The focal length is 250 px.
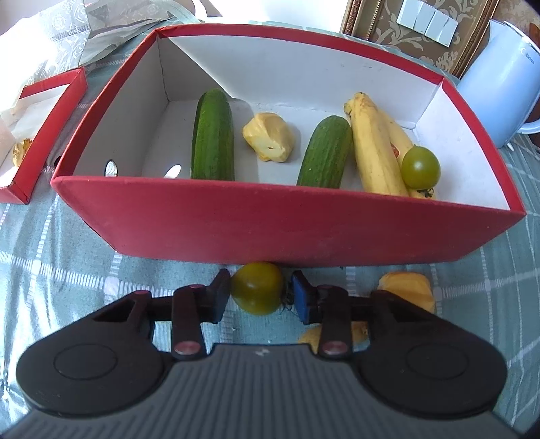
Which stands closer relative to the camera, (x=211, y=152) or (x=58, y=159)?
(x=211, y=152)

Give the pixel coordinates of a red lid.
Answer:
[53, 114]

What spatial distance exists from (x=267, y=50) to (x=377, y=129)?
123mm

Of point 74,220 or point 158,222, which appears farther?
point 74,220

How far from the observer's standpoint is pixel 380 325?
70 millimetres

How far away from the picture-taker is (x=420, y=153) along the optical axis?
16.5cm

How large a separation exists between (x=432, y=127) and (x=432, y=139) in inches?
0.57

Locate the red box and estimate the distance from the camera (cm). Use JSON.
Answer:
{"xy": [270, 230], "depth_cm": 12.1}

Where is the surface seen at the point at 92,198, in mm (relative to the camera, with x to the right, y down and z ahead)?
(-78, -7, 98)

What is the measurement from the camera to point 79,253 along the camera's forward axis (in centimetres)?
16.4

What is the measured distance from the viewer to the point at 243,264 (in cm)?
17.0

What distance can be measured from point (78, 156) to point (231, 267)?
12.3 centimetres

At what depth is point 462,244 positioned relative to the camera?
0.484ft

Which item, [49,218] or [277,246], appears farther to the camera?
[49,218]

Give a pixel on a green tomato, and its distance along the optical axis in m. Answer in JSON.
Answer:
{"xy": [258, 289], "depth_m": 0.135}

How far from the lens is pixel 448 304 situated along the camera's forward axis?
0.17 m

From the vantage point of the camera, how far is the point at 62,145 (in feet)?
0.69

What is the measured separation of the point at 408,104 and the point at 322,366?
0.959ft

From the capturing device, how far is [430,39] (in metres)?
0.42

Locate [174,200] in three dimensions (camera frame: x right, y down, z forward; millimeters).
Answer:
(-35, -6, 99)
